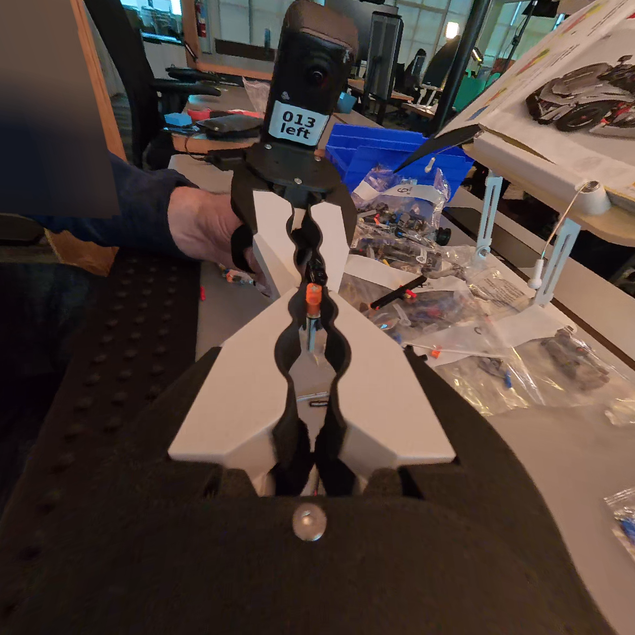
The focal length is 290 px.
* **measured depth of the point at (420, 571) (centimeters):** 4
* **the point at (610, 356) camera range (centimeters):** 37
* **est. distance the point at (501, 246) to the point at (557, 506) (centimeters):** 48
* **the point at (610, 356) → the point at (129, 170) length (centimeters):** 61
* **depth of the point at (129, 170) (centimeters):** 31
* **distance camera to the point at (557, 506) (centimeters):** 23
